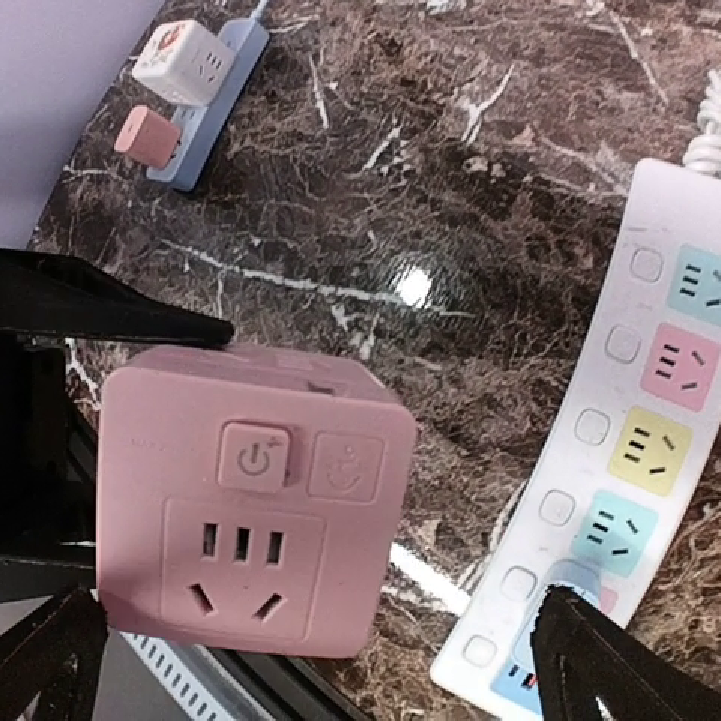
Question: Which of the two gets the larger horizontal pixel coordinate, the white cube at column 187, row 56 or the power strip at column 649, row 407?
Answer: the power strip

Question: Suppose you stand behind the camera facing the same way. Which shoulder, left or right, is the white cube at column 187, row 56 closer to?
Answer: left

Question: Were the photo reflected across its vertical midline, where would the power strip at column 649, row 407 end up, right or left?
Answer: left

